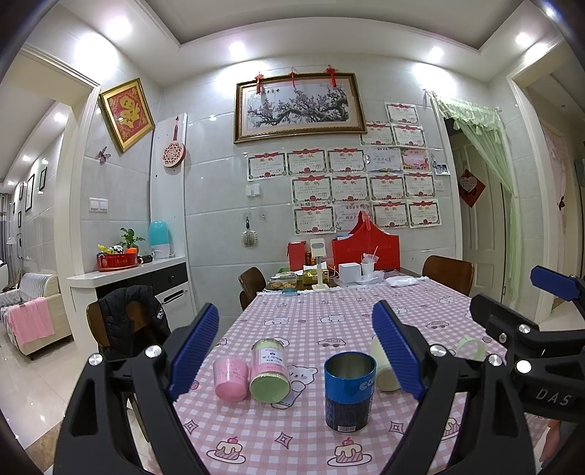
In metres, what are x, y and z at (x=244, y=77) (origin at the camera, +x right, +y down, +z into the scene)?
(-0.422, -1.427, 1.503)

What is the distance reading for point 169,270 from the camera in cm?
138.0

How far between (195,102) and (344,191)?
1497 mm

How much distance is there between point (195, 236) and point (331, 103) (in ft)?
4.759

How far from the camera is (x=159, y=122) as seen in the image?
1.547m

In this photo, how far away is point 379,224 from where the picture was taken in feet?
4.920

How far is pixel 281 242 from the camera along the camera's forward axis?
1558 millimetres

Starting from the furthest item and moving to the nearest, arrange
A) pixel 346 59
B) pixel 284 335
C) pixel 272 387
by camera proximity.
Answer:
pixel 346 59, pixel 284 335, pixel 272 387

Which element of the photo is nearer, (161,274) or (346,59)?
(161,274)

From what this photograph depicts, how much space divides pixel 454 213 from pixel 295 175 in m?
1.285

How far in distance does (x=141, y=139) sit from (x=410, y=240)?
229.2 centimetres

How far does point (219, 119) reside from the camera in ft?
5.052

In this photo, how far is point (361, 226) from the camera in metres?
1.310

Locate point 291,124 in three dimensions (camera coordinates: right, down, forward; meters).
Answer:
(-0.020, -0.883, 1.487)

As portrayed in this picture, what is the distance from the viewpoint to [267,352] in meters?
0.379

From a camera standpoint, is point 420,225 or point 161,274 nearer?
point 161,274

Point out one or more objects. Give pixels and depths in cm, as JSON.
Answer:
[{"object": "blue cup", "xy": [350, 391], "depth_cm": 21.9}]

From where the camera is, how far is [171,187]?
157.1 cm
